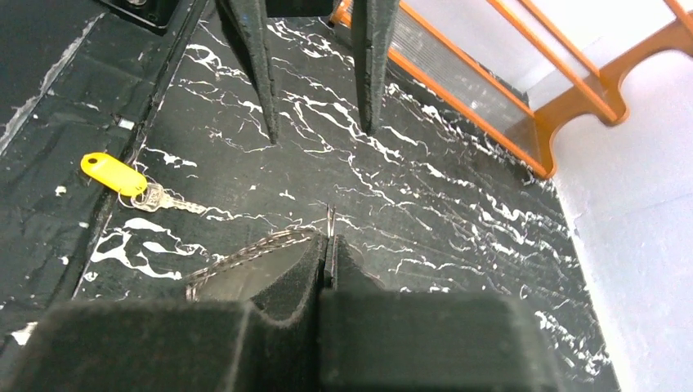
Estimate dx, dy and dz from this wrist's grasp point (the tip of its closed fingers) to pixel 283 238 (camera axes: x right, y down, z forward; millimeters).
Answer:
(-50, 18, 176)

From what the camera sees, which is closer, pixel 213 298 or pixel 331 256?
pixel 331 256

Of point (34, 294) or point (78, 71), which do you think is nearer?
point (34, 294)

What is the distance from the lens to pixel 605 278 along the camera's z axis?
0.610 meters

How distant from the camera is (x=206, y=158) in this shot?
31.7 centimetres

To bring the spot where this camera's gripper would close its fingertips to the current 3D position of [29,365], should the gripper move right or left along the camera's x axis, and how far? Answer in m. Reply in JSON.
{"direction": "left", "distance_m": 0.019}

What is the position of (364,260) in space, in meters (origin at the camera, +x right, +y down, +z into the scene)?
(0.017, 0.062, 0.365)

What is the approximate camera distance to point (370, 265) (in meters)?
0.367

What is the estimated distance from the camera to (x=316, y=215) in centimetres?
35.7

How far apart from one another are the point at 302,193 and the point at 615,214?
591 mm

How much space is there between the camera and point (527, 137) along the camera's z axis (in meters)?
0.720

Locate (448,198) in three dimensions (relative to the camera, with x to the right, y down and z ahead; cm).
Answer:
(14.1, -0.1, 49.5)

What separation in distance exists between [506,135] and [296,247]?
52.7cm

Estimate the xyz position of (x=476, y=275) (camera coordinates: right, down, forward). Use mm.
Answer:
(168, 98, 457)

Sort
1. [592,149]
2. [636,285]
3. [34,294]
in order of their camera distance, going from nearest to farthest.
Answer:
[34,294] → [636,285] → [592,149]

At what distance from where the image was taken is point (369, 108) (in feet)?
0.512

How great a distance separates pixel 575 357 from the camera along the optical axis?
50.0 centimetres

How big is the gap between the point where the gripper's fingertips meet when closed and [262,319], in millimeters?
108

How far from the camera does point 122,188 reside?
10.34 inches

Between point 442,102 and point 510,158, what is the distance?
0.575 ft

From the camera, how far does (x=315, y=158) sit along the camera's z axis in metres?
0.391

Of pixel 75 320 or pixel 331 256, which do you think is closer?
pixel 75 320

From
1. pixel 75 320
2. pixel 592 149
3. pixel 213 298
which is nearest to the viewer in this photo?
pixel 75 320

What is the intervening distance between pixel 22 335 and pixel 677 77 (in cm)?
90.9

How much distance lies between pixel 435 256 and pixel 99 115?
36.5 centimetres

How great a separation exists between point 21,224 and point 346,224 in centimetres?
25.6

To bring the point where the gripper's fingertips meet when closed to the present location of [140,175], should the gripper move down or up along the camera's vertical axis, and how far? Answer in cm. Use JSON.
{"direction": "up", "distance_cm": 3.7}
